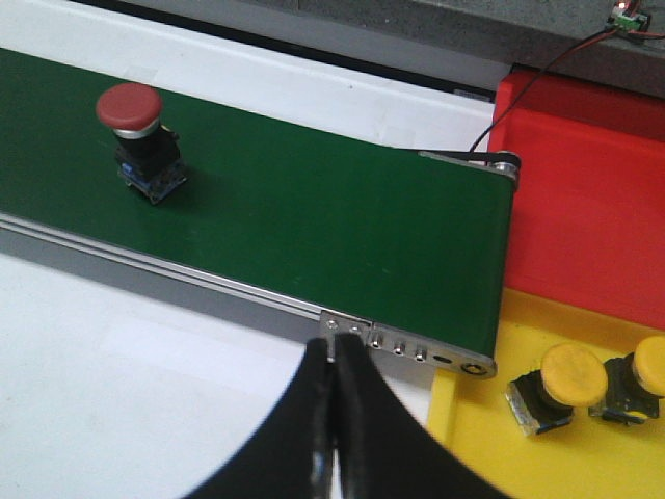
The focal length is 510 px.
In a horizontally flipped copy of this image, which side of the yellow button at x=574, y=374 would the red button at x=128, y=106 be on, right or left?
Options: left | right
right
Someone sharing the camera's viewpoint is told to glance toward the red button at x=128, y=106. With 12 o'clock straight ahead, should they glance nearer 3 o'clock or 9 o'clock?
Options: 3 o'clock | 9 o'clock
9 o'clock
The yellow tray at x=589, y=457 would end up on which side, right or left, if the picture were turned through 180°?
Options: left | right
left
After a horizontal flip of this photo, the gripper would be on which side of the yellow button at x=574, y=374: left or right?
Options: right | left
right
